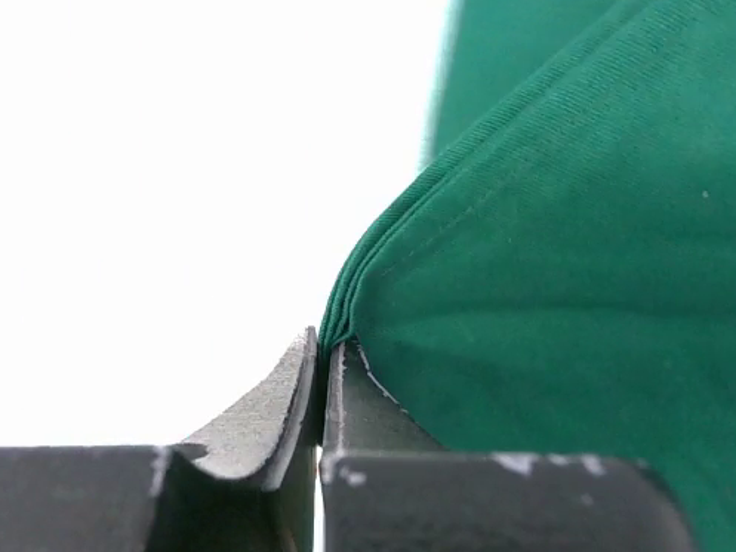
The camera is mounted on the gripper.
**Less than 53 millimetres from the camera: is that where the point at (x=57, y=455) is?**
yep

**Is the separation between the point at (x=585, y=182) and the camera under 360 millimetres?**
yep

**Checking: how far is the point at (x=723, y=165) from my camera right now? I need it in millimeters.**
around 156 millimetres

